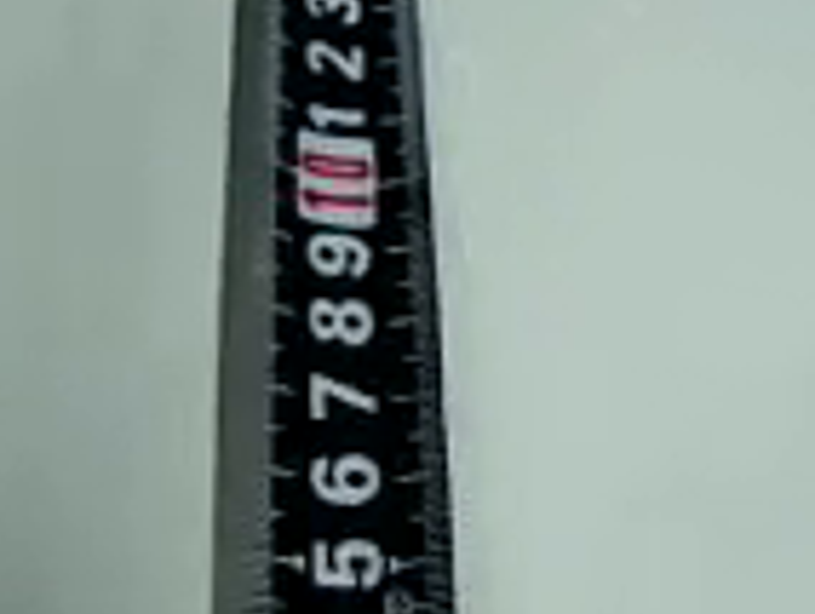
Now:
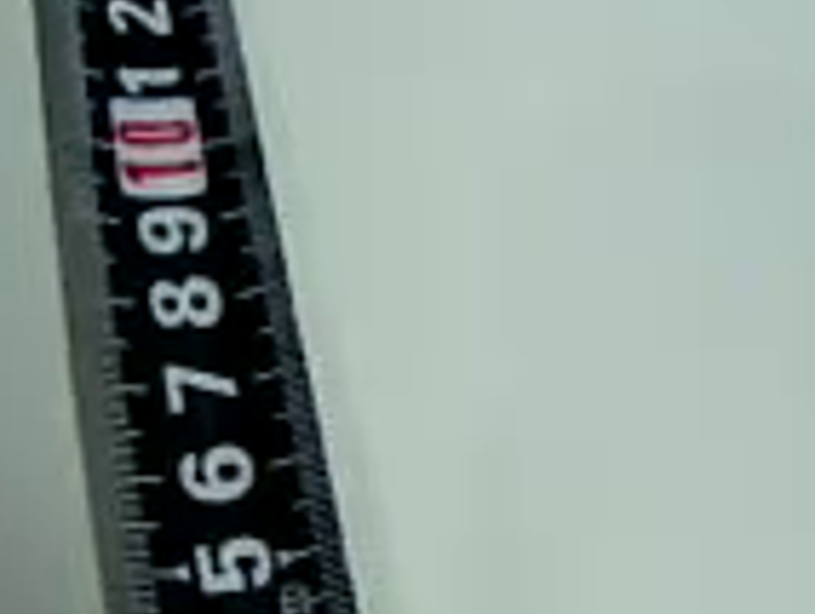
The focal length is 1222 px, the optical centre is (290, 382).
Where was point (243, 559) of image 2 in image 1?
[356, 560]
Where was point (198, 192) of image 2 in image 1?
[366, 225]
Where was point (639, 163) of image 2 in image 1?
[769, 276]
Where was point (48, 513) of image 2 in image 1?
[171, 503]
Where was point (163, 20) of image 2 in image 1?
[357, 67]
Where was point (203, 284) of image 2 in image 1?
[359, 307]
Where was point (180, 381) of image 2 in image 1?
[325, 390]
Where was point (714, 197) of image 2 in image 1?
out of view
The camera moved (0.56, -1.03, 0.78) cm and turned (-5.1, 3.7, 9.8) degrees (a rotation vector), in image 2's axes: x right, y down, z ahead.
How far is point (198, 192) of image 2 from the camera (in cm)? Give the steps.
In image 1: (366, 225)
Lens distortion: small
Corrected for the turn = (366, 225) rotated by (5.1, -3.7, -9.8) degrees = (250, 110)
Shift in y = 110 - 192 = -82 px
Pixels from centre = 110 - 382 = -272 px
Depth = (focal length * move down - pixels from centre * move ahead) / shift = (1222 * (-1.03) - (-272) * 0.78) / (-82) = (-1258.66 - (-212.16)) / (-82) = -1046.5 / (-82) = 12.8 cm
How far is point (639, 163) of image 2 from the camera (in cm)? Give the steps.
In image 1: (769, 276)
Lens distortion: too large to triangulate
Estimated depth: about 15.2 cm
